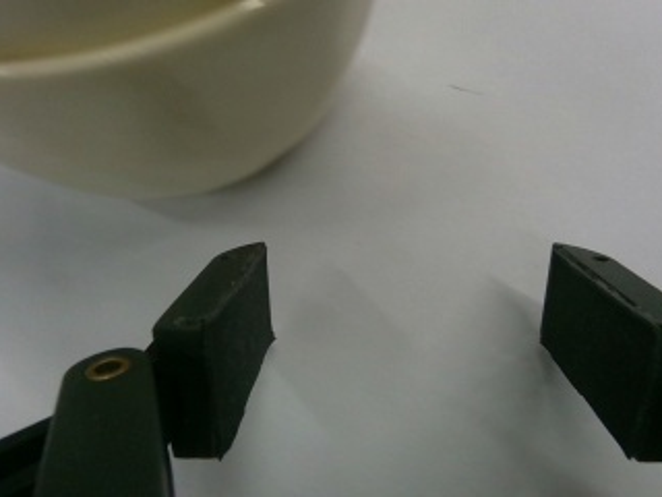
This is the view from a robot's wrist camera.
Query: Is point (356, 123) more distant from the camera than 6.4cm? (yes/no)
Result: Yes
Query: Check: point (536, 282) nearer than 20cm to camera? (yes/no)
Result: Yes
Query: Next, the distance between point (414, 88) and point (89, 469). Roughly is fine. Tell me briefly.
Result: Estimated: 13cm.
